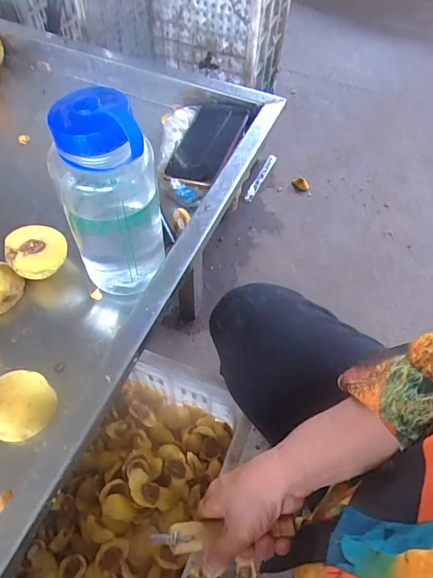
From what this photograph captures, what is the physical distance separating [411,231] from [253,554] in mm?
933

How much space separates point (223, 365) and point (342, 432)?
0.685 feet

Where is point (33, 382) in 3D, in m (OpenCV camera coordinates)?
(-0.175, 0.089, 0.396)

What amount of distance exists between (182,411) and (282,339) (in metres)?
0.265

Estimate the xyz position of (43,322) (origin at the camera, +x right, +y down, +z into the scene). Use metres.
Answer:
(-0.192, 0.037, 0.460)

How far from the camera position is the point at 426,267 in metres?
1.007

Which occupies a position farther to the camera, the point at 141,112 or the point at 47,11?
the point at 47,11

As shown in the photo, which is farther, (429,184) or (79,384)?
(429,184)

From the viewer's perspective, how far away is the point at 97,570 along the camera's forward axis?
0.512 meters

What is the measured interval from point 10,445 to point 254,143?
445mm

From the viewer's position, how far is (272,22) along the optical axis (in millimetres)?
811

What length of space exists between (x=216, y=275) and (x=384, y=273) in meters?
0.405

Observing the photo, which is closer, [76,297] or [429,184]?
[76,297]

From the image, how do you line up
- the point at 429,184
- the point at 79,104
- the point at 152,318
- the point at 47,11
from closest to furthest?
the point at 79,104
the point at 152,318
the point at 47,11
the point at 429,184

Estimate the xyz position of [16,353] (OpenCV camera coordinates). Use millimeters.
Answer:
(-207, 66, 428)

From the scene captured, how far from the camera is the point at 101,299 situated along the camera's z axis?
0.476 meters

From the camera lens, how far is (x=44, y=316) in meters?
0.466

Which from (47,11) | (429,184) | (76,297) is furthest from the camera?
(429,184)

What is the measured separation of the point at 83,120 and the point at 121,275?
0.179 m

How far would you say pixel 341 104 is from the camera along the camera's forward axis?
52.14 inches

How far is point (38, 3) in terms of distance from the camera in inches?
40.84

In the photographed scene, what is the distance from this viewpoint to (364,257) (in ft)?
3.350

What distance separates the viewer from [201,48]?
3.405 ft
